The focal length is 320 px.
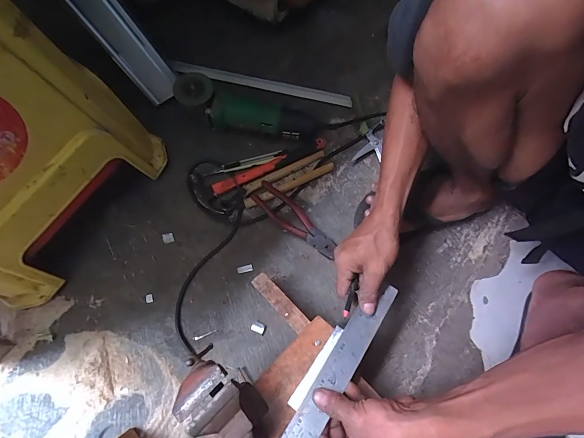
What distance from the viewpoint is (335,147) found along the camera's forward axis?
2.102 feet

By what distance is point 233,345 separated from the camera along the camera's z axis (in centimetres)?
51.5

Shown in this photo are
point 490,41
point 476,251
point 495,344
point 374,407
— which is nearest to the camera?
point 490,41

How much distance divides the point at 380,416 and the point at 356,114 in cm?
54.3

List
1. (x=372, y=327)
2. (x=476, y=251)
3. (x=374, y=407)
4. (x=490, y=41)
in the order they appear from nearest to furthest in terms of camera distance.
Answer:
(x=490, y=41) → (x=374, y=407) → (x=372, y=327) → (x=476, y=251)

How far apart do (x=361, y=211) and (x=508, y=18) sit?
40.5 centimetres

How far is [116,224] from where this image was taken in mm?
580

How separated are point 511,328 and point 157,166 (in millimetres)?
668

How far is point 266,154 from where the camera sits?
0.62 metres

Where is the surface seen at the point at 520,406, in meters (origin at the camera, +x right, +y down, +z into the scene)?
(0.206, 0.169, 0.286)

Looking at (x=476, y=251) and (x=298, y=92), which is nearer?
(x=476, y=251)

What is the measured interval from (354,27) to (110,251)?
793 mm

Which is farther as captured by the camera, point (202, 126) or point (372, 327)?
point (202, 126)

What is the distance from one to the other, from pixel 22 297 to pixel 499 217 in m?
0.83

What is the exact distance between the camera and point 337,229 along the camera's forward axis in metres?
0.58

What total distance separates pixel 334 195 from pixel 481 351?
1.166ft

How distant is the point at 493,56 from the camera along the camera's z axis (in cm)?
21.4

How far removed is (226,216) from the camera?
580 millimetres

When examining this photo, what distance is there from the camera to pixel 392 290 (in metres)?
0.43

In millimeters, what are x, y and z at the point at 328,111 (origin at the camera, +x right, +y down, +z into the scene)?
(76, -223, 659)

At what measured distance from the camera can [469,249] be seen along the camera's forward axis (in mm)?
584

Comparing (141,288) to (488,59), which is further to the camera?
(141,288)

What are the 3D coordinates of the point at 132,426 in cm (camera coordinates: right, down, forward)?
(-23.9, 31.1, 47.4)
